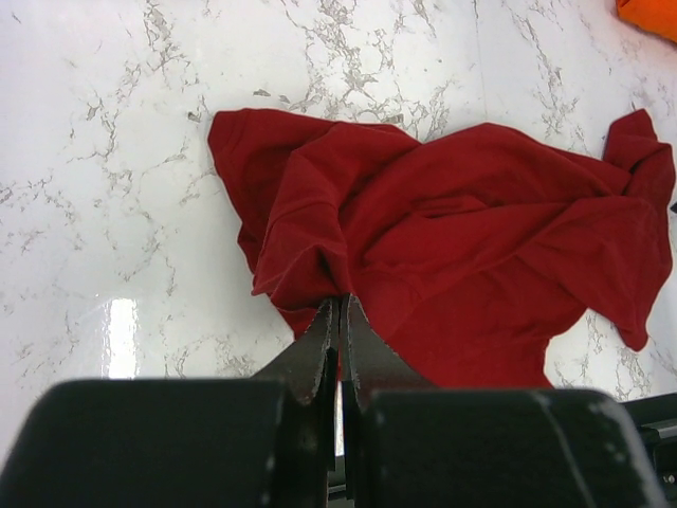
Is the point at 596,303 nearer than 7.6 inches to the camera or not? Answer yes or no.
No
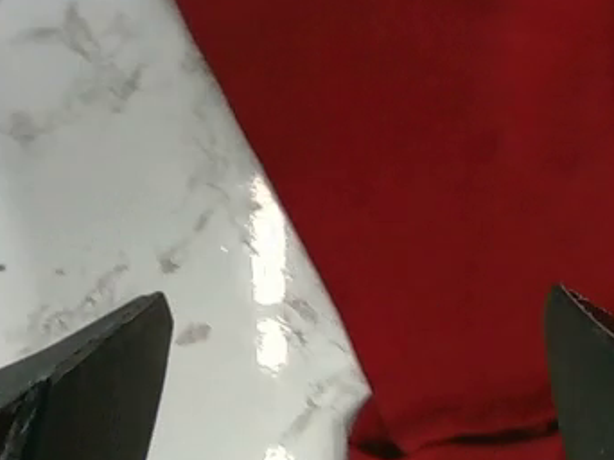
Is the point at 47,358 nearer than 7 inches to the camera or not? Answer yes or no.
Yes
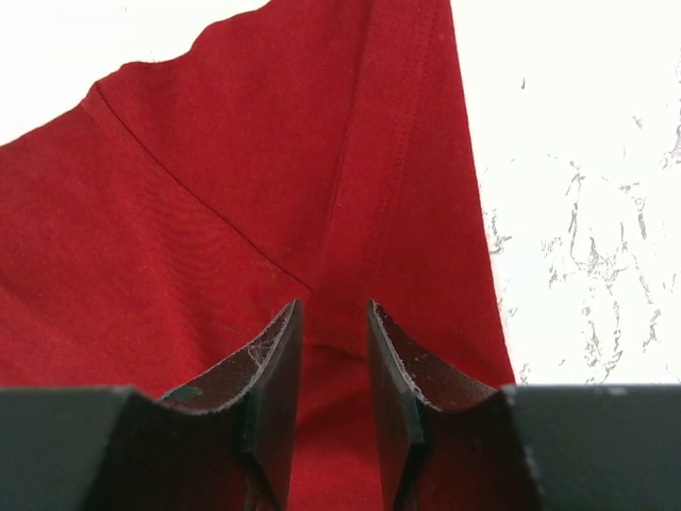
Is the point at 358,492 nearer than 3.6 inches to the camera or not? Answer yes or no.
No
